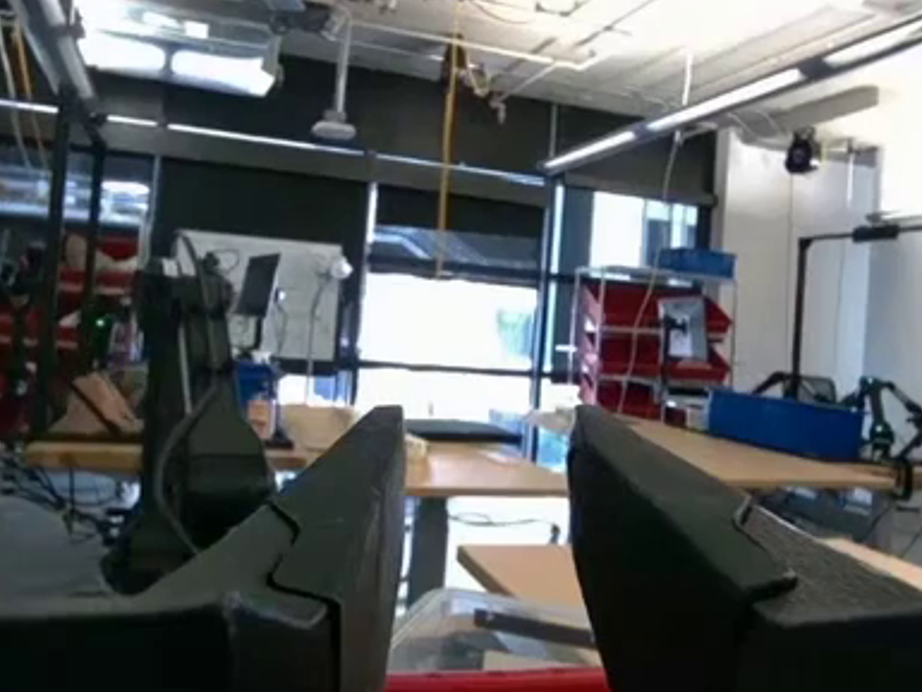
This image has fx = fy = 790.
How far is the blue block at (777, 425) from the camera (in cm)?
300.6
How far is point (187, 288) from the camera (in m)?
0.692
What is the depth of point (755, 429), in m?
3.135
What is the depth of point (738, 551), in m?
0.066
